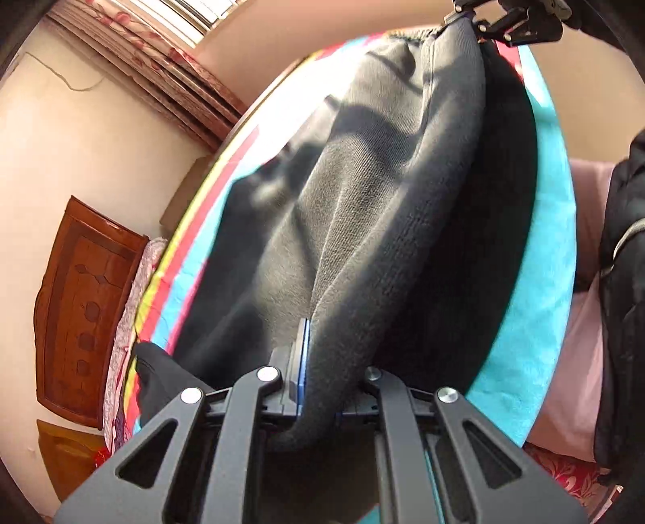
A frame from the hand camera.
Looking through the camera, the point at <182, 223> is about 42 cm away.
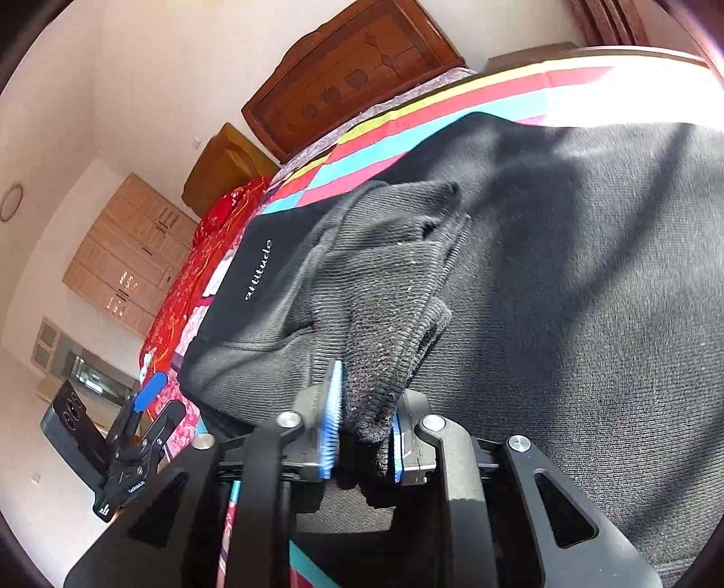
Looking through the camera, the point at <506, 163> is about 15 cm away.
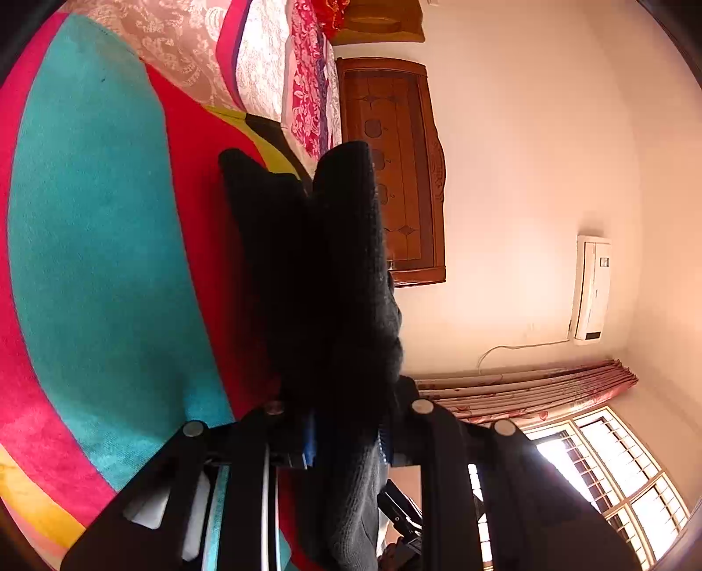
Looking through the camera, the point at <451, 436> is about 6 cm away.
